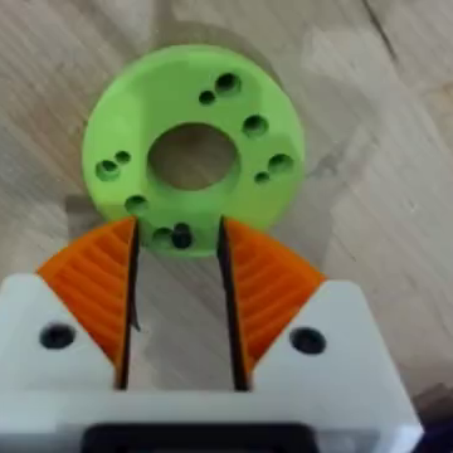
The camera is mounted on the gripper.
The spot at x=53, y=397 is 13.3 centimeters above the table.
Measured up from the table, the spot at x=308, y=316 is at 11.2 centimeters.
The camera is 18.9 centimeters above the table.
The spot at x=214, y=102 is 2.0 centimeters above the table.
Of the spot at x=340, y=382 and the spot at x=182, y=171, the spot at x=340, y=382 is higher.
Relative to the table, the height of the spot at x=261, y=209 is 1.9 centimeters.
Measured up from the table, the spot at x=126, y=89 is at 1.9 centimeters.
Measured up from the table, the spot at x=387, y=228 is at 0.0 centimeters.
